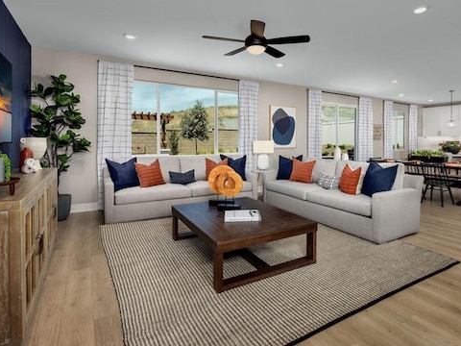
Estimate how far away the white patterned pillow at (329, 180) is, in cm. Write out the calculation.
Endpoints: (316, 181), (339, 181)
Real size ≈ 34.4 cm
Size in the image = 339 - 316 = 23 px
Focal length ≈ 300 px
Depth = focal length × real size / size in the image = 300 × 34.4 / 23 = 448.7 cm
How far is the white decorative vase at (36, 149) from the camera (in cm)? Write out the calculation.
Endpoints: (20, 146), (47, 146)
Real size ≈ 29.1 cm
Size in the image = 47 - 20 = 27 px
Depth = focal length × real size / size in the image = 300 × 29.1 / 27 = 323.3 cm
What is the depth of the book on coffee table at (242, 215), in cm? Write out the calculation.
Endpoints: (223, 216), (260, 215)
Real size ≈ 34.1 cm
Size in the image = √((260 - 223)² + (216 - 215)²) = 37 px
Depth = focal length × real size / size in the image = 300 × 34.1 / 37 = 276.5 cm
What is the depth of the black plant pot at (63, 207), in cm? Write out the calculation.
Endpoints: (64, 193), (64, 220)
Real size ≈ 38.4 cm
Size in the image = 220 - 193 = 27 px
Depth = focal length × real size / size in the image = 300 × 38.4 / 27 = 426.7 cm
